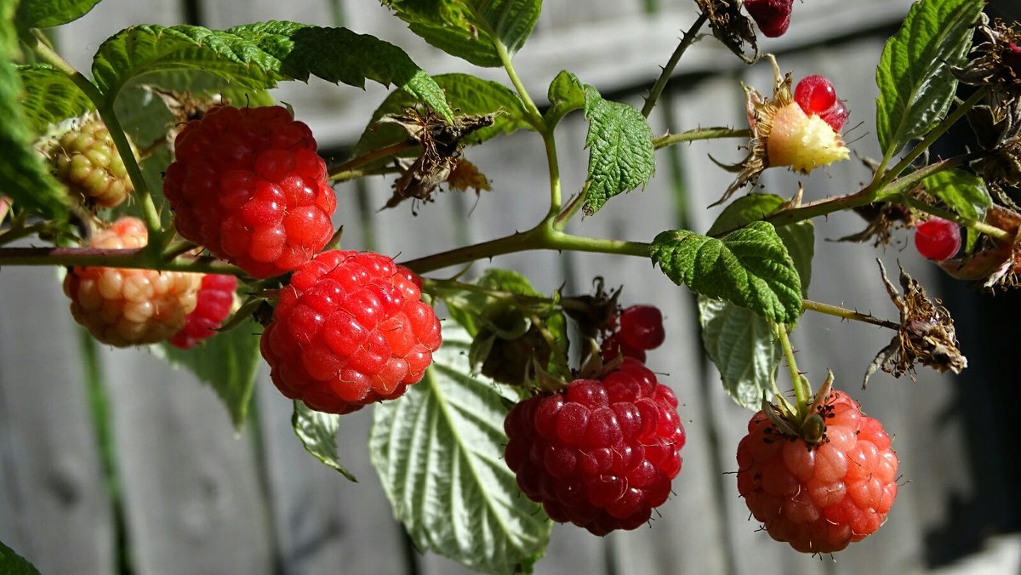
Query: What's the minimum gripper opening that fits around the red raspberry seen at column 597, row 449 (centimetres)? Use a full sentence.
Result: From the image, the width of the red raspberry seen at column 597, row 449 is estimated at 1.9cm.
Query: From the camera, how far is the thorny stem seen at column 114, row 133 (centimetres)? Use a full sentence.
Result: The thorny stem seen at column 114, row 133 sits 16.5cm from the camera.
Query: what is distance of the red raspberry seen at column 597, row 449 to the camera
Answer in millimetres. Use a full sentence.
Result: The depth of the red raspberry seen at column 597, row 449 is 185mm.
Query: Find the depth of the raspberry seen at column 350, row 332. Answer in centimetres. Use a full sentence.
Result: The camera is separated from the raspberry seen at column 350, row 332 by 16.3cm.
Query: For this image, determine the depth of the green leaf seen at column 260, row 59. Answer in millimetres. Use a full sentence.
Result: Seen from the camera, the green leaf seen at column 260, row 59 lies at a depth of 156mm.
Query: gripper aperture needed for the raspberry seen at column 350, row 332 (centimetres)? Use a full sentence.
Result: The raspberry seen at column 350, row 332 measures 1.9cm across.
